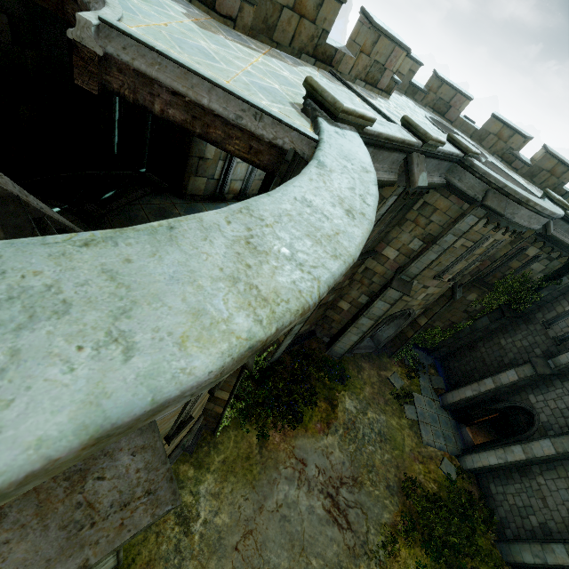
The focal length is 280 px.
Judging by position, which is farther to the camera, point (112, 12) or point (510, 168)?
point (510, 168)

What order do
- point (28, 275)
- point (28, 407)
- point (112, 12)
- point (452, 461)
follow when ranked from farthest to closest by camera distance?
point (452, 461) > point (112, 12) > point (28, 275) > point (28, 407)

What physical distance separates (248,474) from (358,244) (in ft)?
35.2

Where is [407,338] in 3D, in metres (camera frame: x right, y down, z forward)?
(7.02, 3.07, 16.22)

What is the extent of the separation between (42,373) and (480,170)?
11189 mm

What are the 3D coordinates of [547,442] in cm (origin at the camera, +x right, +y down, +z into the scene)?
(1085, 652, 1175)

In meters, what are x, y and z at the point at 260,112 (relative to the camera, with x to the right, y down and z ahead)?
(-0.28, -2.05, 3.39)

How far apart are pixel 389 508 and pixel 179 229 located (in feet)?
46.4

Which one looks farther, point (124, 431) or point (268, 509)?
point (268, 509)

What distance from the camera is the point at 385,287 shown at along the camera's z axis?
1262 centimetres

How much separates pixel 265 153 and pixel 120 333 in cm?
326

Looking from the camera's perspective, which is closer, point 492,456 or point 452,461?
point 492,456

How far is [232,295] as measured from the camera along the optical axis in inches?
53.0

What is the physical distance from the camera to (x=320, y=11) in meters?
6.74

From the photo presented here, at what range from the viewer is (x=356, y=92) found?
305 inches

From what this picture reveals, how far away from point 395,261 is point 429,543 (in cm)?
1092

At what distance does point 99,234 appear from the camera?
1.24 metres

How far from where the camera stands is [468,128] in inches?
620

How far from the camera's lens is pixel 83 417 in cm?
82

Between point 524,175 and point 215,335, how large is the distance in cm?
1948

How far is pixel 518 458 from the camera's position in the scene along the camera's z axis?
1230 centimetres

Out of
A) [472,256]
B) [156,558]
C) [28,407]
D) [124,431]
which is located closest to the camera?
[28,407]

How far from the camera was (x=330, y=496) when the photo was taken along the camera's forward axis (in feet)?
35.4
